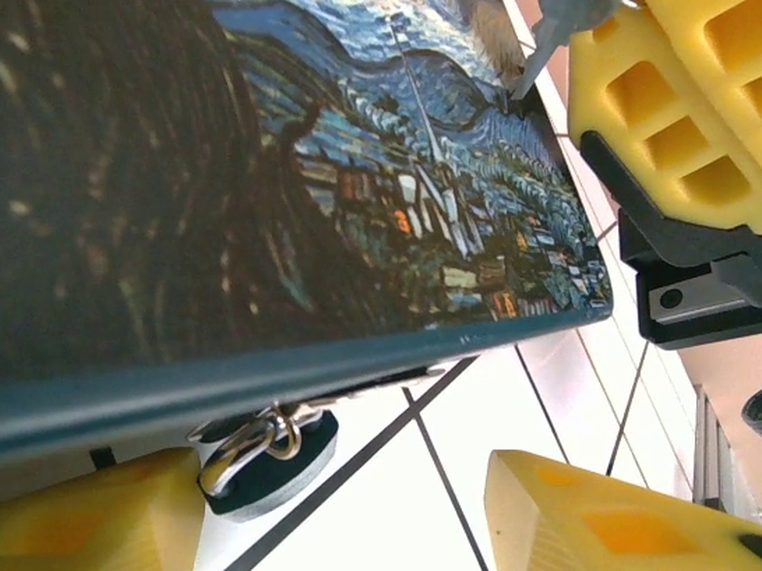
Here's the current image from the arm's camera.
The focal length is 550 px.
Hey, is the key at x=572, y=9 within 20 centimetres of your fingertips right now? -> yes
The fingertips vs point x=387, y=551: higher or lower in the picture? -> higher
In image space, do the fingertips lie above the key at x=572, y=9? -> no
